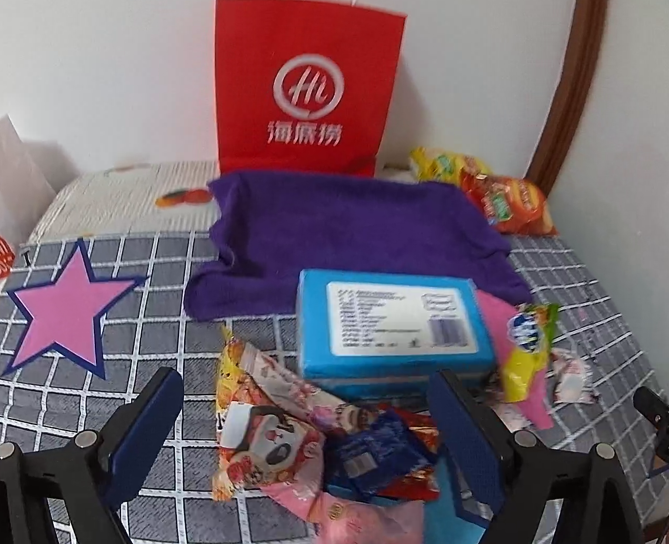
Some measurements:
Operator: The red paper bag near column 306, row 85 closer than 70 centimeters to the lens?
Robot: yep
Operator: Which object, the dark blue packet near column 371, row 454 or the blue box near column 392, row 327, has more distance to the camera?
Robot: the blue box
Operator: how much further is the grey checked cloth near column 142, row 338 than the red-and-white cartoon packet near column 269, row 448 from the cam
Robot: 9.1 centimeters
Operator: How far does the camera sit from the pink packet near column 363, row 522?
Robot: 15.7 centimeters
